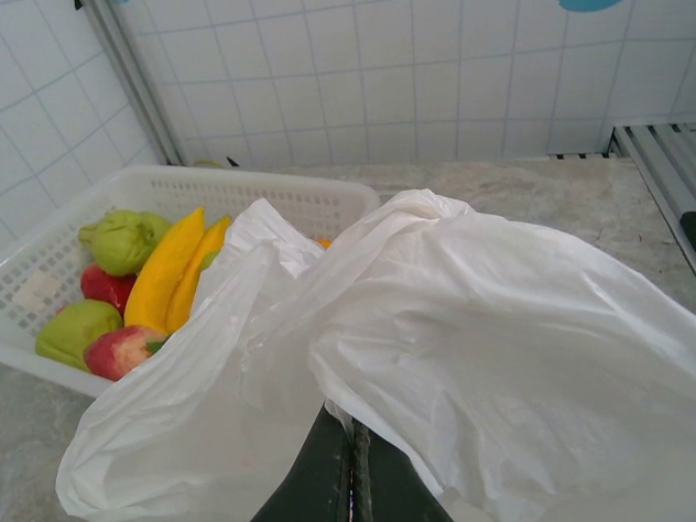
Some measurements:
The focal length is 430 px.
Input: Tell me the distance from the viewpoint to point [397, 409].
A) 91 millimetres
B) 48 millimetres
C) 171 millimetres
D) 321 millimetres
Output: A
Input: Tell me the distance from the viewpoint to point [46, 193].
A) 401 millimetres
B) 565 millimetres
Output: B
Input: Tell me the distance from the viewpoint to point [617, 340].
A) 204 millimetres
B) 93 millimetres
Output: B
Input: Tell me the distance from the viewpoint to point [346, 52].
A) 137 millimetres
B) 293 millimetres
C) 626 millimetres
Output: C
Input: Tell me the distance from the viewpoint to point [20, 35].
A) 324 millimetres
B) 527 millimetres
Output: B
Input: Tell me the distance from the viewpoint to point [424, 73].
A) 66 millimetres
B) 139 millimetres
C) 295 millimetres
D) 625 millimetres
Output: D
